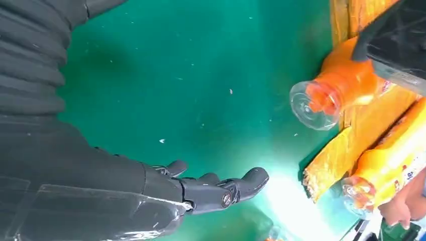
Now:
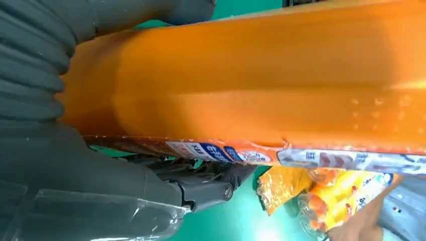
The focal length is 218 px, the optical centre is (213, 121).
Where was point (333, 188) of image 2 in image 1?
[381, 168]
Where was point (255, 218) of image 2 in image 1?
[300, 206]
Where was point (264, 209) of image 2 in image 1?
[309, 197]
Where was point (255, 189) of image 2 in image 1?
[301, 180]
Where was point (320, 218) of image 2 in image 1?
[368, 201]
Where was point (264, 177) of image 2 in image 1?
[310, 168]
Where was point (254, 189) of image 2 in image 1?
[300, 180]
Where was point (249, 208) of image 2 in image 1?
[295, 199]
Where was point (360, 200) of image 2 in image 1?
[408, 174]
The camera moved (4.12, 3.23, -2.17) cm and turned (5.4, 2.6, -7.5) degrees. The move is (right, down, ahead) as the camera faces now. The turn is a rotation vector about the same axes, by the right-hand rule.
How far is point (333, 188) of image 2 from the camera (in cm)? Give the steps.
In image 1: (381, 168)
Lens distortion: small
With the camera's turn undone = (381, 168) rotated by (-5.4, -2.6, 7.5) degrees = (362, 209)
Disparity in x = 362 − 333 = 29 px
Pixels from centre = 362 − 213 = 149 px
Depth = (focal length × move right − pixels from centre × move ahead) / disparity = (218 × 4.12 − 149 × (-2.17)) / 29 = (898.16 − (-323.33)) / 29 = 1221.49 / 29 = 42.1 cm
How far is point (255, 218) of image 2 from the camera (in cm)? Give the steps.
In image 1: (300, 206)
Lens distortion: small
With the camera's turn undone = (300, 206) rotated by (-5.4, -2.6, 7.5) degrees = (279, 239)
Disparity in x = 279 − 255 = 24 px
Pixels from centre = 279 − 213 = 66 px
Depth = (focal length × move right − pixels from centre × move ahead) / disparity = (218 × 4.12 − 66 × (-2.17)) / 24 = (898.16 − (-143.22)) / 24 = 1041.38 / 24 = 43.4 cm
